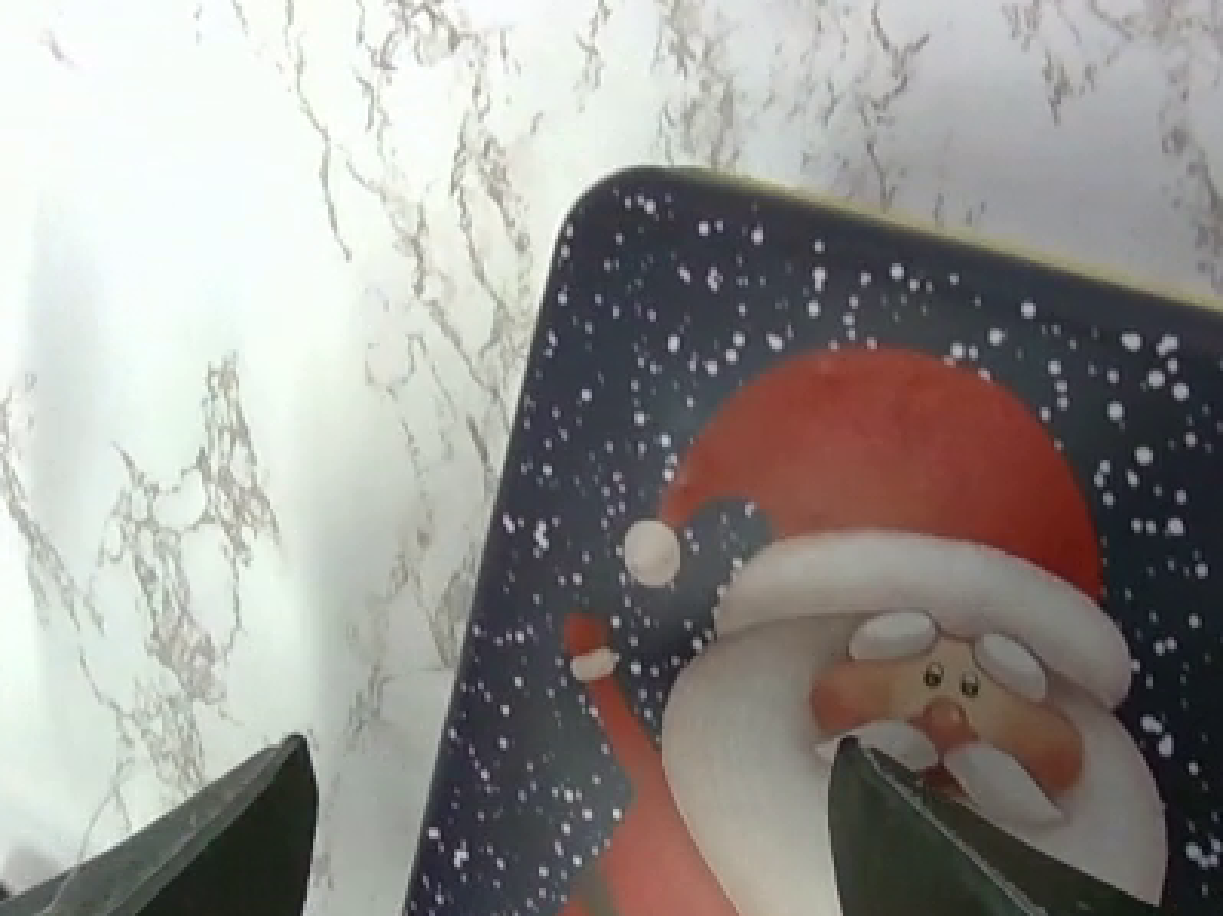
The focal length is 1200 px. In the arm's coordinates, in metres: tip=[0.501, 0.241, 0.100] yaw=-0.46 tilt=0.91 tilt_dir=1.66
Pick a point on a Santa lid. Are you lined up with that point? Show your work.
Santa lid: at (911, 485)
Going straight down, the gripper lands at: (655, 742)
Gap right in the image ~ 0.036 m
Gap up in the image ~ 0.036 m
Image right, in the arm's axes = (cos(yaw), sin(yaw)) = (cos(-0.46), sin(-0.46)) = (0.896, -0.444)
Image up, in the arm's axes = (-sin(yaw), cos(yaw)) = (0.444, 0.896)
Move = gap right * image right + gap up * image up = 0.036 * (0.896, -0.444) + 0.036 * (0.444, 0.896) = (0.048, 0.016) m
Goal = tip + move = (0.501, 0.241) + (0.048, 0.016) = (0.549, 0.257) m
Length of the move = sqrt(0.048**2 + 0.016**2) = 0.051 m
Lined up (within 0.02 m)? 0.051 >= 0.02, so no
